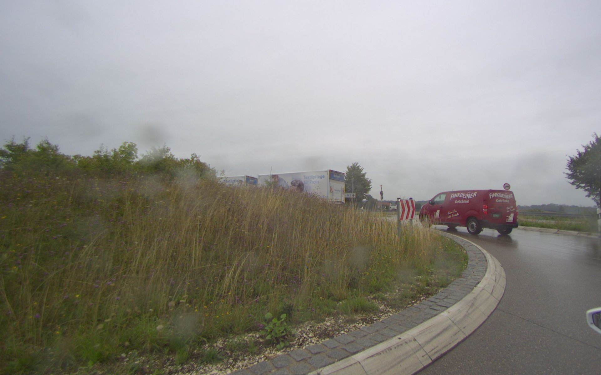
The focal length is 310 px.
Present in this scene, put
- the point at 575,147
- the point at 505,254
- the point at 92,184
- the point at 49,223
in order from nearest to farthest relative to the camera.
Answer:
the point at 49,223
the point at 92,184
the point at 505,254
the point at 575,147

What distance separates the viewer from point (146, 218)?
5.63m

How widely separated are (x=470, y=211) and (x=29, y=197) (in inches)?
578

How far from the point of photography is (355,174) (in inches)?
1541

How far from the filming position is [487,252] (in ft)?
24.2

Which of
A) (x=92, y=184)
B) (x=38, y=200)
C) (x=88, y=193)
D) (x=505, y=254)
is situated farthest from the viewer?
(x=505, y=254)

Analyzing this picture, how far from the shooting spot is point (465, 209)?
1371cm

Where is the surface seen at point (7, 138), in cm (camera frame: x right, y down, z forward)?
(-1017, -171, 1063)

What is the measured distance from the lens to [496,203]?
1271cm

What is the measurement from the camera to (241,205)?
6.39 metres

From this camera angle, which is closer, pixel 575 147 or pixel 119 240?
pixel 119 240

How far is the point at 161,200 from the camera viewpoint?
6046 millimetres

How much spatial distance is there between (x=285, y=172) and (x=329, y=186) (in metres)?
4.39

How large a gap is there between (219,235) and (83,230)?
85.8 inches

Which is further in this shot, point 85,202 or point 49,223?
point 85,202

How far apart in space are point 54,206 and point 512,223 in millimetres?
14979

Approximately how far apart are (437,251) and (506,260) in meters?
1.83

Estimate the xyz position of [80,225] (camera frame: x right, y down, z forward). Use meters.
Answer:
(-3.72, 0.58, 5.15)

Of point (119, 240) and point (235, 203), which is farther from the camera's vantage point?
point (235, 203)

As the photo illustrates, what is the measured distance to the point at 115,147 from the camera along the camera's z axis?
12.0 m

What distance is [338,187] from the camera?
23917 mm

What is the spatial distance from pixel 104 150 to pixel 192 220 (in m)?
6.80

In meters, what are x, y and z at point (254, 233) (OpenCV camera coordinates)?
(-0.88, 0.78, 5.65)
